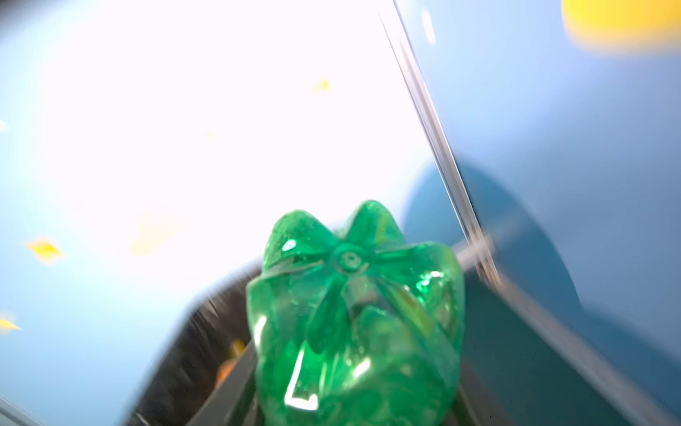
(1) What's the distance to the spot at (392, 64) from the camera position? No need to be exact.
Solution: 21 in
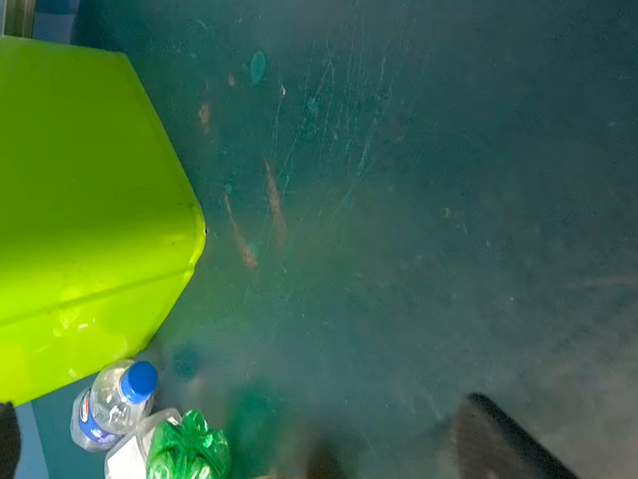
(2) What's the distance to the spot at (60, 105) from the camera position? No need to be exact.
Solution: 12 in
